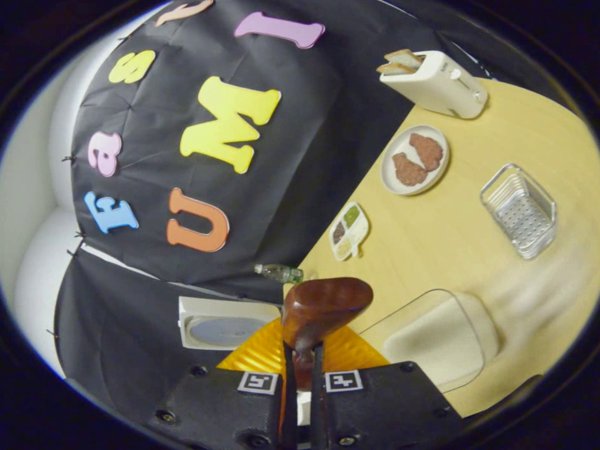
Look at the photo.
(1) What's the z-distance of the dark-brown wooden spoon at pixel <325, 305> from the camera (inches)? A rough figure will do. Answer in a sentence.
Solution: It's 3 inches away.
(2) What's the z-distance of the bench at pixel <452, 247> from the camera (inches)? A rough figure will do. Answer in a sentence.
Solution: It's 12 inches away.
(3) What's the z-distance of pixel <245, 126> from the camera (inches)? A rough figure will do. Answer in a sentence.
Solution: It's 25 inches away.
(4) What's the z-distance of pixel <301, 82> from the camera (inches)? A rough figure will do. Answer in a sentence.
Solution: It's 21 inches away.
